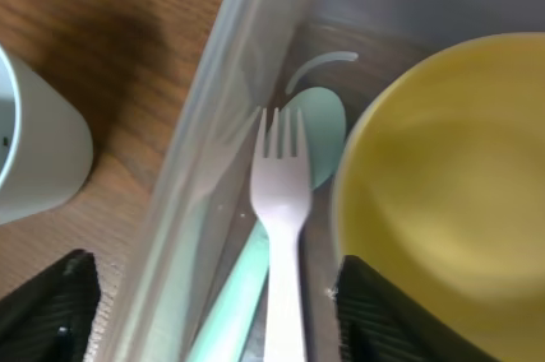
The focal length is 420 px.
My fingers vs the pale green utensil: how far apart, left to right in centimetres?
right by 0.3 cm
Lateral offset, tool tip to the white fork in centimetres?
right by 3.0 cm
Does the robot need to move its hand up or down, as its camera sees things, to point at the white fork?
down
